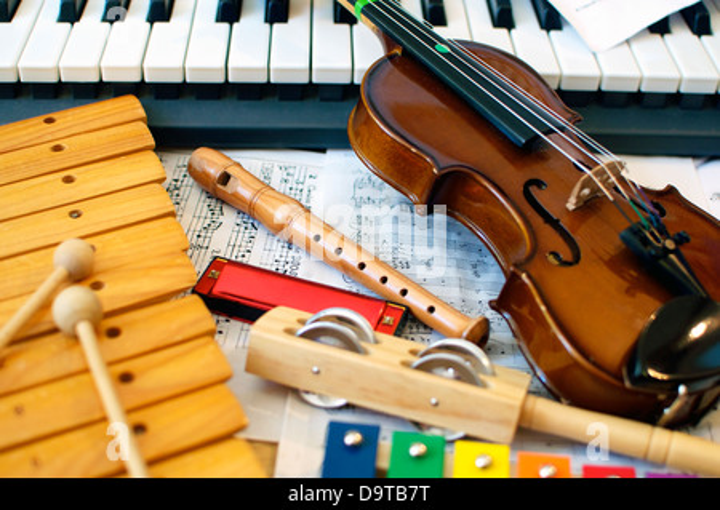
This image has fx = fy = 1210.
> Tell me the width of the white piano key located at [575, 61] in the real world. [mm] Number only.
20
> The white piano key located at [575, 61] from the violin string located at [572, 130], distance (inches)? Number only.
2.9
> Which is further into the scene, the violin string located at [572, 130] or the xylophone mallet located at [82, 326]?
violin string
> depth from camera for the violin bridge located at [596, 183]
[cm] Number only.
60.6
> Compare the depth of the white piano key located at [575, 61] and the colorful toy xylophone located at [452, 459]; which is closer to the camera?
colorful toy xylophone
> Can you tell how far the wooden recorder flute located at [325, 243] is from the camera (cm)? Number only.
63.9
